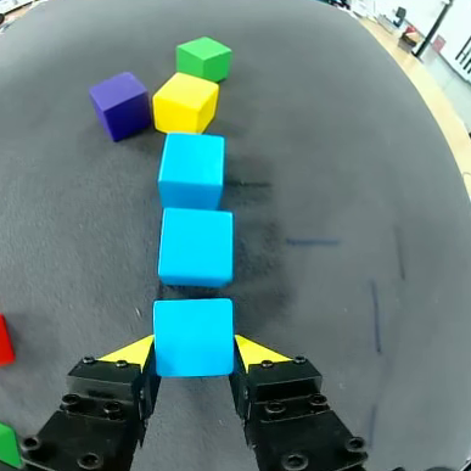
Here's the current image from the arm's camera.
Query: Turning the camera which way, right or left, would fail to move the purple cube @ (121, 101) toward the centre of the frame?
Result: Right
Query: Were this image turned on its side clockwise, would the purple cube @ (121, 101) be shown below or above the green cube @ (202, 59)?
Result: Above
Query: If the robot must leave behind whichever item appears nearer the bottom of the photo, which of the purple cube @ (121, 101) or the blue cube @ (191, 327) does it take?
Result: The purple cube
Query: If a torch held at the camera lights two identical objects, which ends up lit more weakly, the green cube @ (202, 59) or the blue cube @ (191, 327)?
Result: The green cube
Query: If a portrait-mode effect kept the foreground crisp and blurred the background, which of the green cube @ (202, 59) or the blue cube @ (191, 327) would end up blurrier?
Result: The green cube
